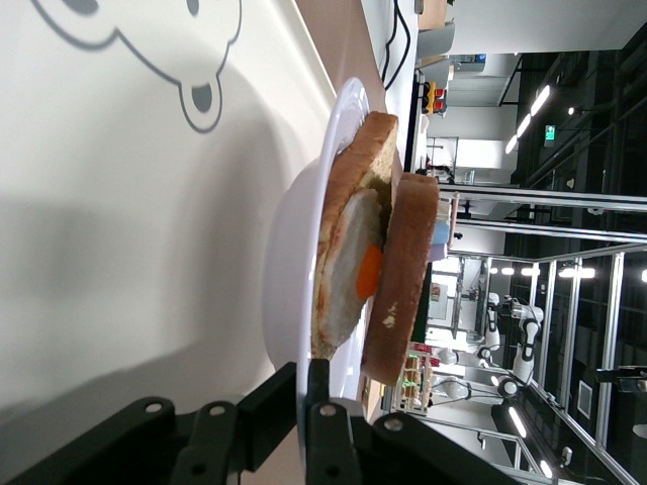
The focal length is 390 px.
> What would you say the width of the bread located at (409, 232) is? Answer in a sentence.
The bread located at (409, 232) is approximately 0.016 m in width.
